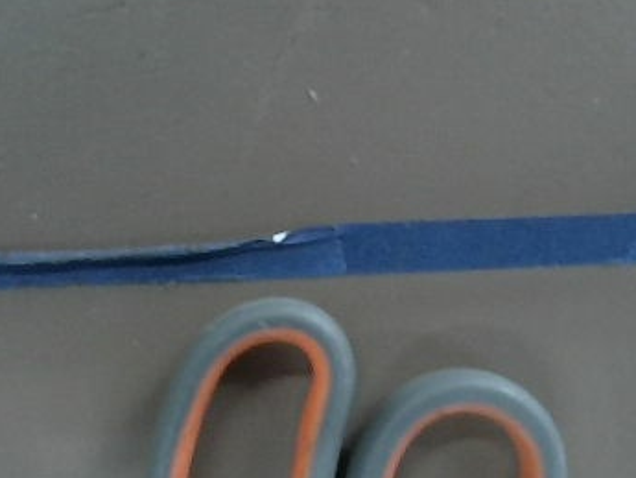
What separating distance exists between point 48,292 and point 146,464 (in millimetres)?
37

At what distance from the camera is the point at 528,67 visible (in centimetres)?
16.8

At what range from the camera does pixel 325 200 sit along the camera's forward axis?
0.16 m

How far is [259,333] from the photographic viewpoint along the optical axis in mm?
160

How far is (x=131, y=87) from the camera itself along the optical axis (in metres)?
0.16

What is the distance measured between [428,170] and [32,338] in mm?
80

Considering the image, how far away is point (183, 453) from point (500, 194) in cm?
7.8

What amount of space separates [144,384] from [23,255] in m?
0.03

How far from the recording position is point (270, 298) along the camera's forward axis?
16.2cm

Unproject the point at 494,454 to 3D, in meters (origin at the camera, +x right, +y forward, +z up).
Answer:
(0.035, 0.164, -0.042)

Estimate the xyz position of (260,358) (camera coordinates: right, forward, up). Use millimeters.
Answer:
(-11, 161, -23)

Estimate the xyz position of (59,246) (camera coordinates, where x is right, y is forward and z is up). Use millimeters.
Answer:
(-47, 159, -1)

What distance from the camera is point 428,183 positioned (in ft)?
0.54

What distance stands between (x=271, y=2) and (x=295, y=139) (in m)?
0.03

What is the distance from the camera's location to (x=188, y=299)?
16.1 cm

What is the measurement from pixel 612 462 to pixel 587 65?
0.08 meters

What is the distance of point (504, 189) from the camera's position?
0.17 meters

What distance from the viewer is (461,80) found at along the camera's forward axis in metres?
0.17
